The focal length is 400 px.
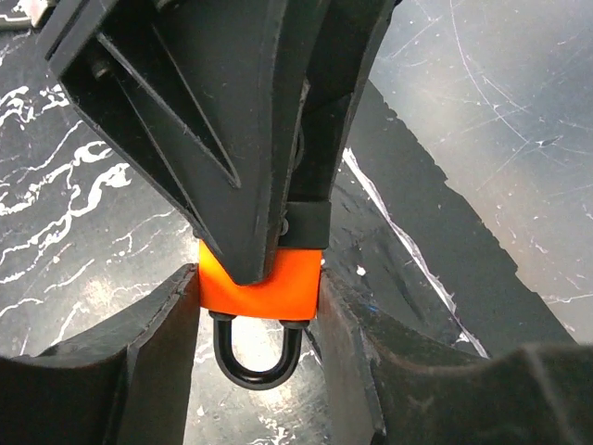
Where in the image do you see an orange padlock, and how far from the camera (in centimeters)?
(259, 285), 13.0 centimeters

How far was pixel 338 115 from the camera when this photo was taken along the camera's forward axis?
13.0 centimetres

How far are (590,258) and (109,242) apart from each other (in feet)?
1.213

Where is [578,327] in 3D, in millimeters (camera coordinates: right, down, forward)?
(187, 70, 279)

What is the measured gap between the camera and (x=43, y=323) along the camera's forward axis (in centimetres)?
32.9

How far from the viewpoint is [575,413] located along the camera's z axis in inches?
1.29

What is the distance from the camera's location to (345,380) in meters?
0.093

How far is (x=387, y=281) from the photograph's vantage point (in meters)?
0.305

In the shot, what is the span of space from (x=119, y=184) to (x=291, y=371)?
277mm

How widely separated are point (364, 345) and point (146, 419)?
0.046 metres

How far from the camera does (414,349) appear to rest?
76 mm

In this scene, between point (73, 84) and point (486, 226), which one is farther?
point (486, 226)

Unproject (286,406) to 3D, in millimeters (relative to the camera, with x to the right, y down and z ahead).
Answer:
(-7, 134, 289)

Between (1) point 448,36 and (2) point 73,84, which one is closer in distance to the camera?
(2) point 73,84

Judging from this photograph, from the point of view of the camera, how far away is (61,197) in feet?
1.176

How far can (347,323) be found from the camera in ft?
0.304

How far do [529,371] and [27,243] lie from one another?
41.5 centimetres

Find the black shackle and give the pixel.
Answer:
[256,360]
